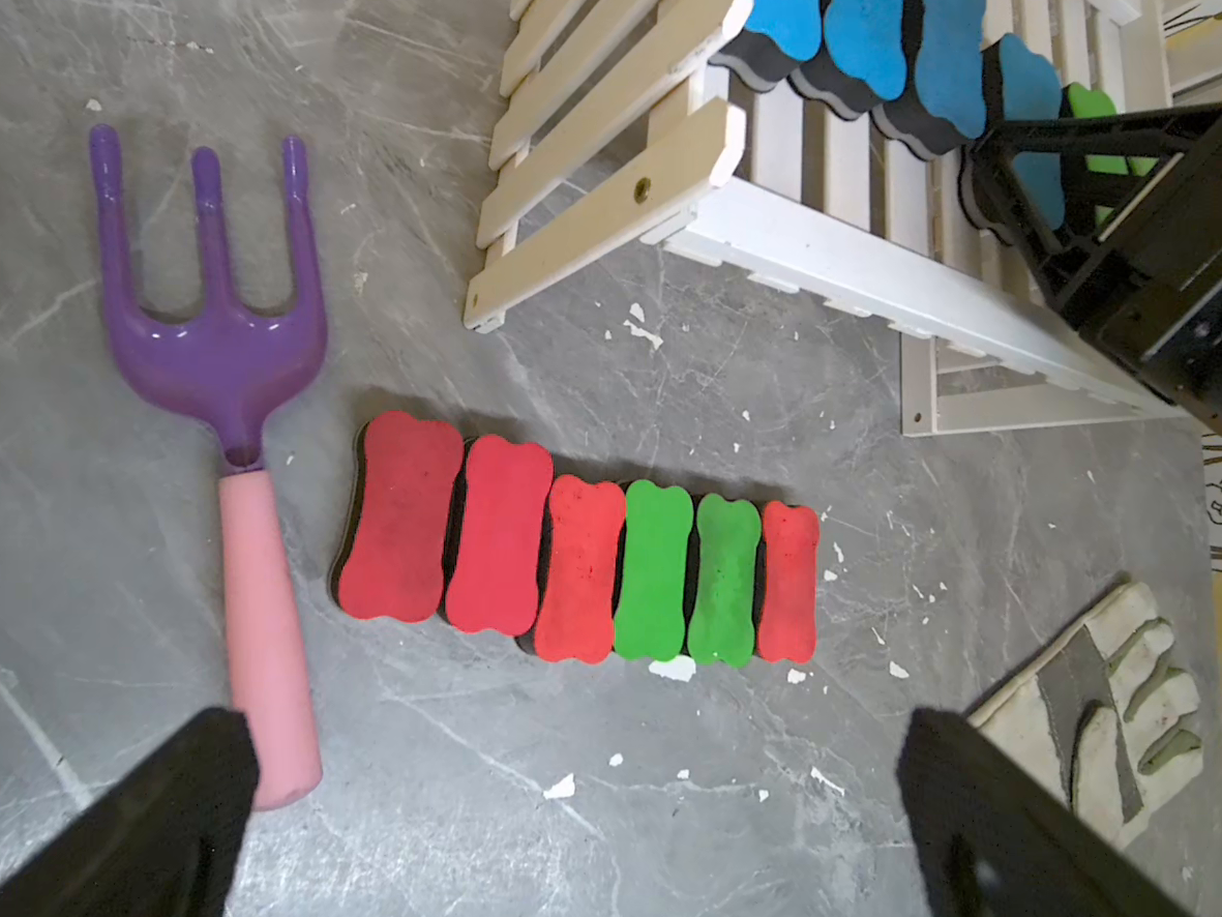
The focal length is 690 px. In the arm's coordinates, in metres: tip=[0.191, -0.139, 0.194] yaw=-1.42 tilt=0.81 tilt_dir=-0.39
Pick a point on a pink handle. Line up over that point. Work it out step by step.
Pink handle: pixel (269, 646)
Spot straight below the gripper: (324, 595)
Error right in the picture ≈ -0.020 m
Error up in the picture ≈ -0.012 m
Picture right, in the arm's axes = (cos(yaw), sin(yaw)) = (cos(-1.42), sin(-1.42)) = (0.150, -0.989)
Picture up, in the arm's axes = (-sin(yaw), cos(yaw)) = (0.989, 0.150)
Move = error right × picture right + error up × picture up = -0.020 × (0.150, -0.989) + (-0.012) × (0.989, 0.150) = (-0.015, 0.018) m
Goal = tip + move = (0.191, -0.139) + (-0.015, 0.018) = (0.176, -0.121) m
Length of the move = √((-0.015)² + 0.018²) = 0.023 m
Lined up already (within 0.02 m)? 0.023 ≥ 0.02, so no
